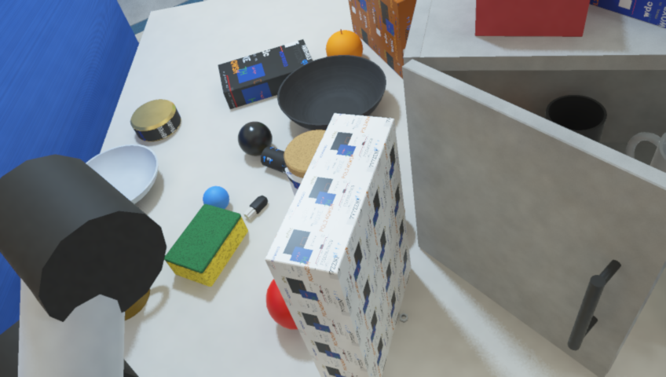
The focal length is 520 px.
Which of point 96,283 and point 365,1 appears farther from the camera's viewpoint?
point 365,1

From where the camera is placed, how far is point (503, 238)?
1.718 ft

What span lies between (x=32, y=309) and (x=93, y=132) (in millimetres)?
805

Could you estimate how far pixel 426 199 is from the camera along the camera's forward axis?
1.958ft

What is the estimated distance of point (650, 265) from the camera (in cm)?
39.4

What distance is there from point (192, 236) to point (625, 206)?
533mm

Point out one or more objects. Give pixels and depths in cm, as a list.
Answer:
- ball (254, 138): 82.6 cm
- box (346, 248): 40.0 cm
- plug (256, 206): 77.4 cm

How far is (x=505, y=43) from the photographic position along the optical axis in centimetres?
47.5

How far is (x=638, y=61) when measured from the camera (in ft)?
1.438

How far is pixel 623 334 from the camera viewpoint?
0.470 m

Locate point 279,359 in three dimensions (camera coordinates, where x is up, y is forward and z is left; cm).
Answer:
(-20.4, 62.3, 6.4)

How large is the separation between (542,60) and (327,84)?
52.3cm

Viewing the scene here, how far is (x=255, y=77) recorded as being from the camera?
3.121ft

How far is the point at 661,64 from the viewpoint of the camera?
436 mm

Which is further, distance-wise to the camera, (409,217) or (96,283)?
(409,217)

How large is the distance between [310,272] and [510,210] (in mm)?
208

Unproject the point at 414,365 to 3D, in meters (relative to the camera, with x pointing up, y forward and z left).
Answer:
(-0.200, 0.590, -0.092)

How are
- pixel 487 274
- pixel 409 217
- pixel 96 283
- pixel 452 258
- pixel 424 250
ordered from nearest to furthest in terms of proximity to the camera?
pixel 96 283
pixel 487 274
pixel 452 258
pixel 424 250
pixel 409 217
